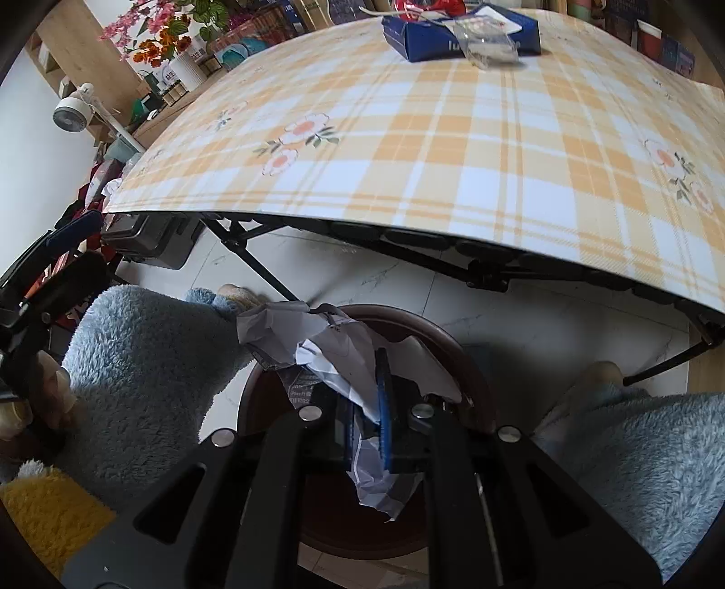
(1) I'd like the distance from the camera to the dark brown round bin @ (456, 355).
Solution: 22.9 centimetres
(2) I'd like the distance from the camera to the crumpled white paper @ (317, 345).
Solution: 9.6 centimetres
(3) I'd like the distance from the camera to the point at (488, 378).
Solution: 51.0 centimetres
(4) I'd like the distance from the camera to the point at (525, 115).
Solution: 12.5 centimetres
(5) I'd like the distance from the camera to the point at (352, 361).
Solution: 9.6 centimetres
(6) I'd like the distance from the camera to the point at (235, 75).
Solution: 40.7 centimetres
